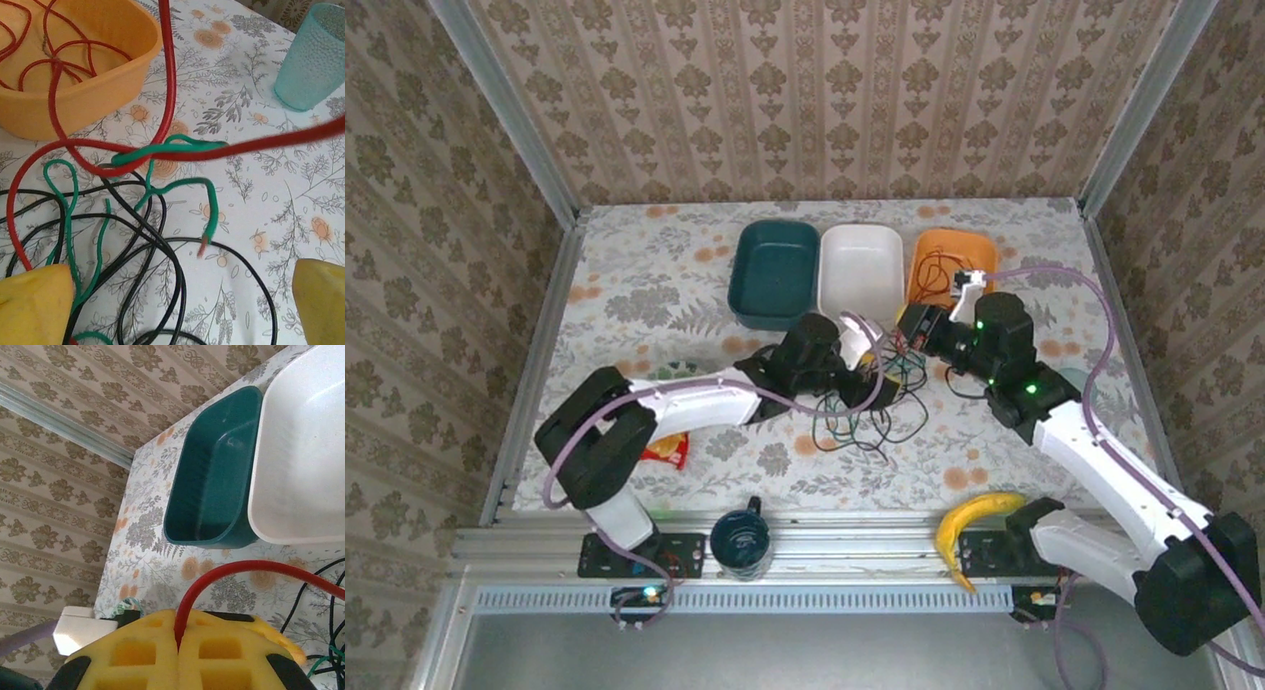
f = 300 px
**distance gripper fingertips→the teal cup at [322, 57]?
[A] 46.1 cm
[B] 16.7 cm
[C] 27.7 cm
[D] 10.0 cm**
C

